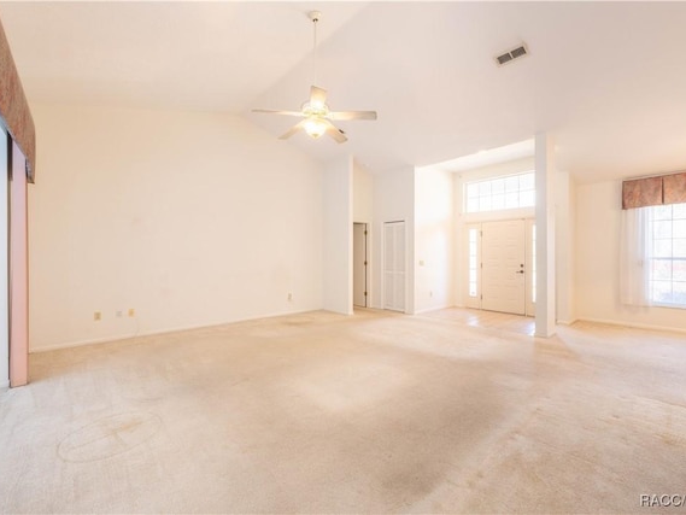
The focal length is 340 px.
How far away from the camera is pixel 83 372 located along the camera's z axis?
11.9 feet

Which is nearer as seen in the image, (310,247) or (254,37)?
(254,37)

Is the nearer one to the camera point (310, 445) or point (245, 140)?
point (310, 445)

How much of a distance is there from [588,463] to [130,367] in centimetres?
421

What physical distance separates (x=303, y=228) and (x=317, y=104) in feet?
12.9

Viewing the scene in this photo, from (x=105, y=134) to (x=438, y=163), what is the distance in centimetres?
569

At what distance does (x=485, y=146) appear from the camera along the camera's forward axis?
18.5 ft

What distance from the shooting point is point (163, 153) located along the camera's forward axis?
5.41 metres

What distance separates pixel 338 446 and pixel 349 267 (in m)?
4.72

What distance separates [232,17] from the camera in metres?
3.43

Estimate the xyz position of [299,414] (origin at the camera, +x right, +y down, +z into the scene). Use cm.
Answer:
(-34, 122, 264)

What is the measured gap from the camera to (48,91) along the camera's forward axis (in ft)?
13.8

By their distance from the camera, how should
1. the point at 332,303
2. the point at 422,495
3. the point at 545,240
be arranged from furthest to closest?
1. the point at 332,303
2. the point at 545,240
3. the point at 422,495

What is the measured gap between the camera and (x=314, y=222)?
7.32 meters

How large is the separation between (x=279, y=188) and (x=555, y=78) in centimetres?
476

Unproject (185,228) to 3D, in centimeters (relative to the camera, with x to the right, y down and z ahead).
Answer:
(-262, -48, 563)

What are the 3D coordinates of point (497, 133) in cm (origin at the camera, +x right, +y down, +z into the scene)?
(234, -188, 511)

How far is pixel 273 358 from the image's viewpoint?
403 centimetres

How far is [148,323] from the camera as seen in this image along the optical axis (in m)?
5.30

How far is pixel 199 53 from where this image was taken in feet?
13.1

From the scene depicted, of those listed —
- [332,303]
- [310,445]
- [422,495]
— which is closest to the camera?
[422,495]

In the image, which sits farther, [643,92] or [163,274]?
[163,274]

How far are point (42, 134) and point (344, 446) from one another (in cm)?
543
